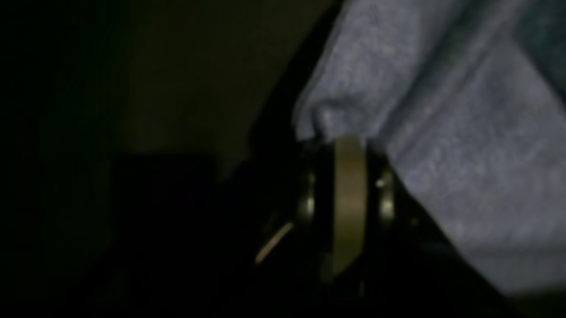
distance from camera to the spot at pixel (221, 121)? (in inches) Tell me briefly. Looking through the camera, the spot at pixel (221, 121) is about 7 inches away.
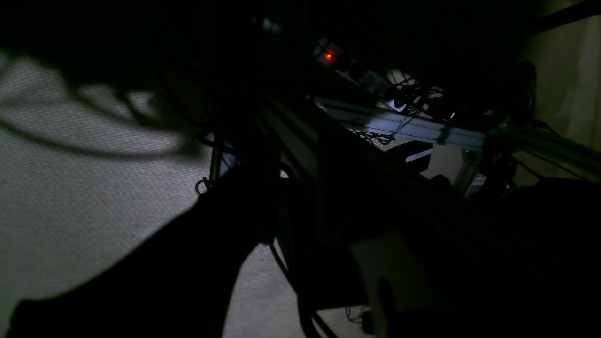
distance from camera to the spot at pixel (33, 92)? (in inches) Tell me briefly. Looking through the camera, the spot at pixel (33, 92) is about 16 inches away.
